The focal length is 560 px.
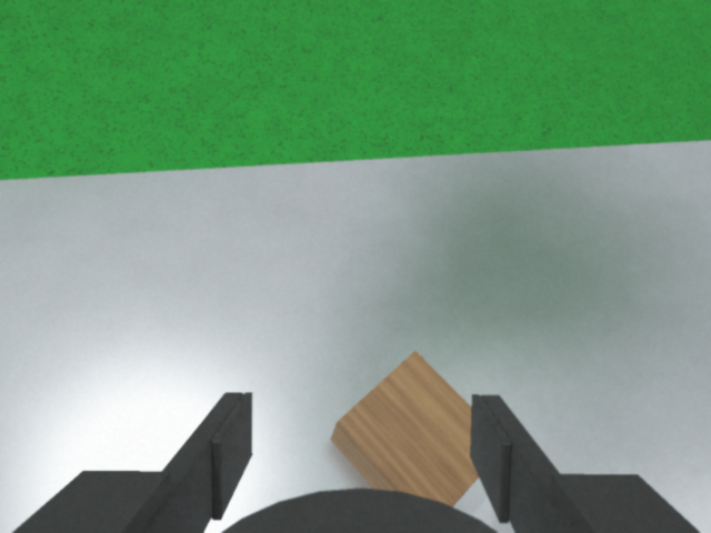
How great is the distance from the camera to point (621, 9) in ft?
6.118

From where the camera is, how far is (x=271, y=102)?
1.450m

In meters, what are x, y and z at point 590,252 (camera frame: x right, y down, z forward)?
(0.142, -0.008, 0.334)

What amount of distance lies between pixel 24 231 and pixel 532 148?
139.4 cm

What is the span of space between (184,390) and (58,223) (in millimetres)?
117

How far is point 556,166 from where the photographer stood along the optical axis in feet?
1.199

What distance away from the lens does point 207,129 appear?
54.29 inches

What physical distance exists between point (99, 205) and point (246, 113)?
1.176 m

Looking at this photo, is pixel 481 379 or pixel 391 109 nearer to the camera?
pixel 481 379

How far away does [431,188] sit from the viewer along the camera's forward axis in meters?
0.343

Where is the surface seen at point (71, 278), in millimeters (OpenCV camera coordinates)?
(-143, 6, 284)

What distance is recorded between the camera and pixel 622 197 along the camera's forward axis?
1.179 ft

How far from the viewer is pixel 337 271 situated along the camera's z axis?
305 mm

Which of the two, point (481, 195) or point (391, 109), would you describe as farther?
point (391, 109)

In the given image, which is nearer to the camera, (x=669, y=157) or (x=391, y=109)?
(x=669, y=157)

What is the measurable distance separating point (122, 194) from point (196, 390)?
122 mm

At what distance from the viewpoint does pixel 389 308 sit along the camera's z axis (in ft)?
0.979

